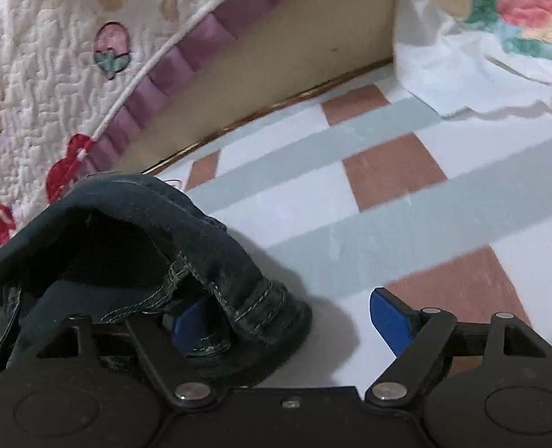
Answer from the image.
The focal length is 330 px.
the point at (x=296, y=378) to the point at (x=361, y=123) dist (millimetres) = 241
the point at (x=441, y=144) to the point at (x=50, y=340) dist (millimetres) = 277
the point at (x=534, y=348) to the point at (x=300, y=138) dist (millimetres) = 306
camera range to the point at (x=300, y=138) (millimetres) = 341
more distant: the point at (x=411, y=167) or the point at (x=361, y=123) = point at (x=361, y=123)
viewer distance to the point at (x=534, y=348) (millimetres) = 64
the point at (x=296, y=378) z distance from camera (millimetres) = 173
